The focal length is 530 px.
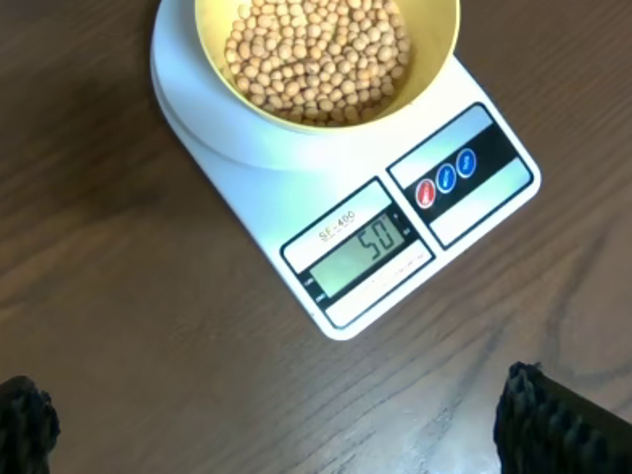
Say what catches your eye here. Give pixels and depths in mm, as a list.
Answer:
- white scale (392, 252): 287 mm
- pale yellow bowl (328, 28): 269 mm

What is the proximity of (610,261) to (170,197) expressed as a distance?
258mm

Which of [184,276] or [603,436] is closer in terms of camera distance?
[603,436]

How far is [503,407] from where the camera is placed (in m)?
0.100

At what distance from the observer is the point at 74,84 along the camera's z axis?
30.1 cm

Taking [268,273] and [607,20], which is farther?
[607,20]

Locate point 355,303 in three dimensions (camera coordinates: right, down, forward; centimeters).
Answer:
(2.0, 3.5, 28.3)

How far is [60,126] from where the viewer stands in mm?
298

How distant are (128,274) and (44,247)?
0.168 ft

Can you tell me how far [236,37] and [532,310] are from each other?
0.222 metres

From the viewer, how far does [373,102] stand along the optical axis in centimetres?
26.3

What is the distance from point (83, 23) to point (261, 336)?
0.715 feet

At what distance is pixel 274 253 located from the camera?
27.8cm

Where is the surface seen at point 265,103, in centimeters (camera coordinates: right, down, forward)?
(-2.6, -6.6, 25.7)

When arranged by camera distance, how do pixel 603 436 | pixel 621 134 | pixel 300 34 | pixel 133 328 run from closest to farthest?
pixel 603 436, pixel 300 34, pixel 133 328, pixel 621 134

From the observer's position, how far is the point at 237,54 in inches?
10.19

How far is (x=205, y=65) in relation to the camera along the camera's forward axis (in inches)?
10.66

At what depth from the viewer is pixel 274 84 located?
25.7 centimetres
